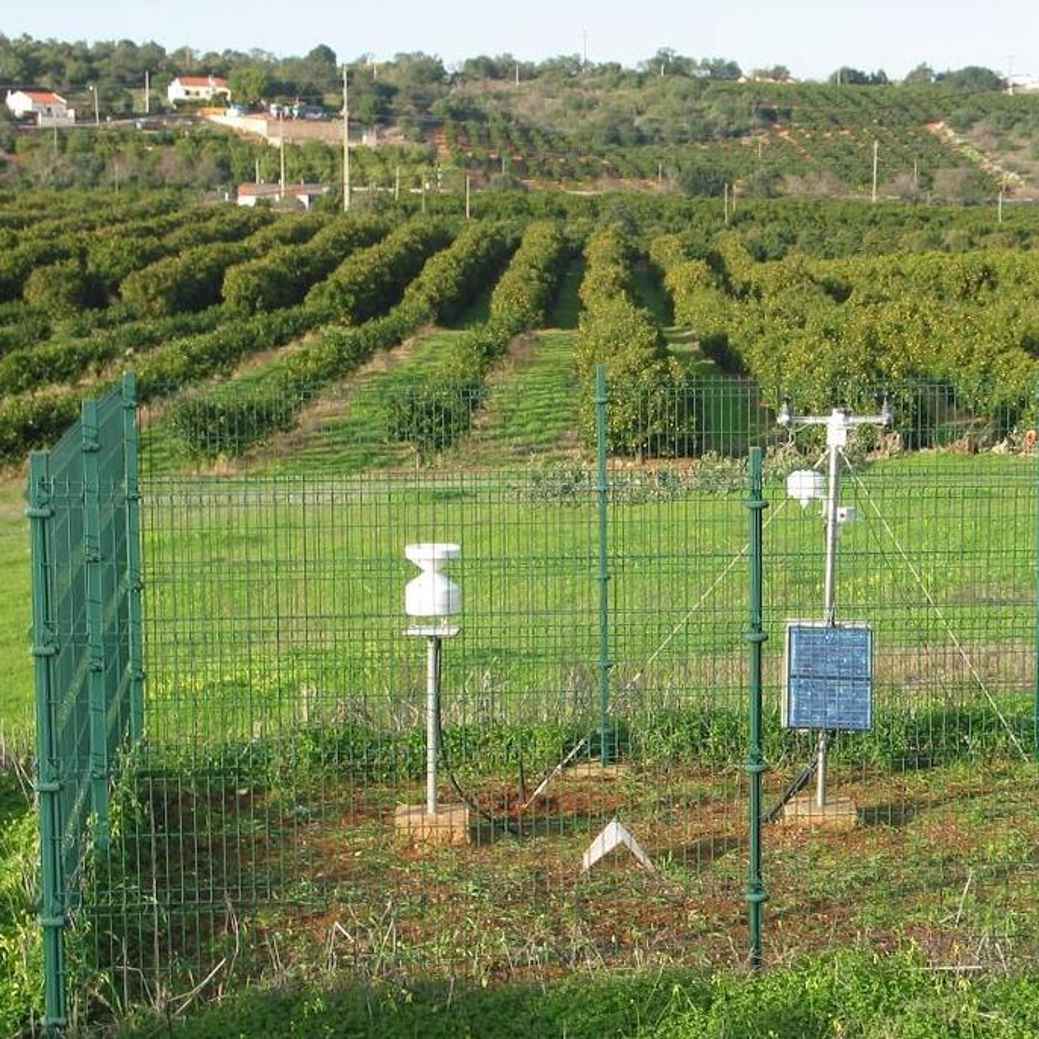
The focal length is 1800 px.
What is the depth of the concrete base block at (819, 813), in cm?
778.5
